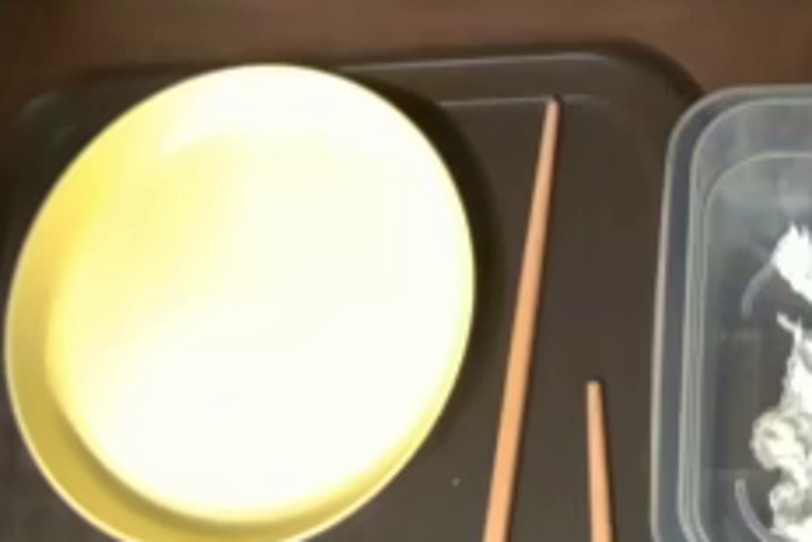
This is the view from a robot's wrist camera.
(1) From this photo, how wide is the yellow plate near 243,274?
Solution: 18.7 centimeters
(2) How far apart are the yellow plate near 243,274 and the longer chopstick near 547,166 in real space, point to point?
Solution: Somewhere around 12.3 centimeters.
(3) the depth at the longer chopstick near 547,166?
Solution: Approximately 41.6 centimeters.
